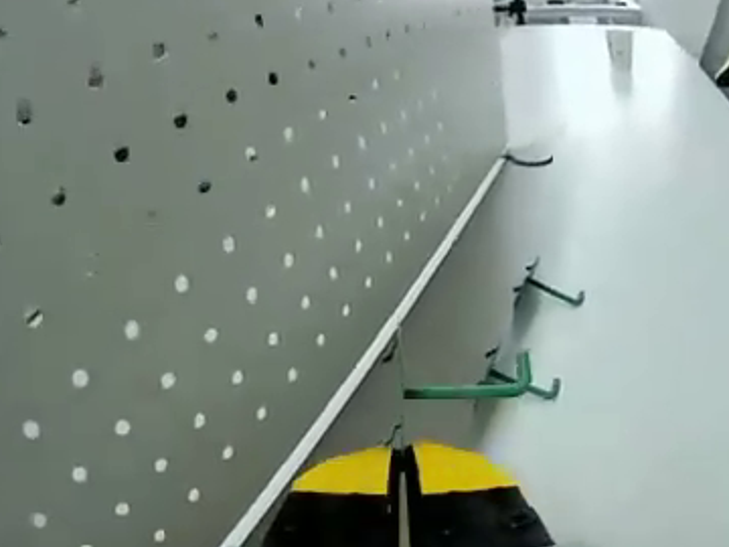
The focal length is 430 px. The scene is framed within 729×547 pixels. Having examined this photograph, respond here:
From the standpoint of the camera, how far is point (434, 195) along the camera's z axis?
0.318 m

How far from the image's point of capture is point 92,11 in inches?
3.66

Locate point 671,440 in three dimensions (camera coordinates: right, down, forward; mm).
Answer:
(155, 90, 167)

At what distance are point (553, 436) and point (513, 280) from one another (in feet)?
0.436

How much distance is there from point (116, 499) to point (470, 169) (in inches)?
14.36

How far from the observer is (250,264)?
0.174m

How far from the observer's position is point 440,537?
0.210ft

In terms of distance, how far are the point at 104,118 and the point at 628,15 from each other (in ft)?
11.709

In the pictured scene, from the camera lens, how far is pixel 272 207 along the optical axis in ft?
0.593

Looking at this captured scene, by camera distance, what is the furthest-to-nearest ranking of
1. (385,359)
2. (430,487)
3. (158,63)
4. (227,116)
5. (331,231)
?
(385,359)
(331,231)
(227,116)
(158,63)
(430,487)

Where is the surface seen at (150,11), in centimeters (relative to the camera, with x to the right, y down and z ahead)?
(-7.3, -8.5, 11.0)

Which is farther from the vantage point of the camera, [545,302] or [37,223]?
[545,302]

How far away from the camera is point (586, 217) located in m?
0.340

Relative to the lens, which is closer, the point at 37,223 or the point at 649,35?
the point at 37,223

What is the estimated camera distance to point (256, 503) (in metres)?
0.194

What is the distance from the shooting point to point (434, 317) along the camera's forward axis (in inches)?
11.44

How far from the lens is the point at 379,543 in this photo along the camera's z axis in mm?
65

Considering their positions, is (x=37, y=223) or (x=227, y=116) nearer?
(x=37, y=223)

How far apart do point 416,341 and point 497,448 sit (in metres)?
0.095

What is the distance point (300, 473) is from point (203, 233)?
0.475ft

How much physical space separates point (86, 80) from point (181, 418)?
126 millimetres

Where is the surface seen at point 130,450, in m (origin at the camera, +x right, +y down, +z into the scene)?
(-0.087, 0.066, 0.132)

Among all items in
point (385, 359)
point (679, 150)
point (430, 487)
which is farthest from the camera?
point (679, 150)
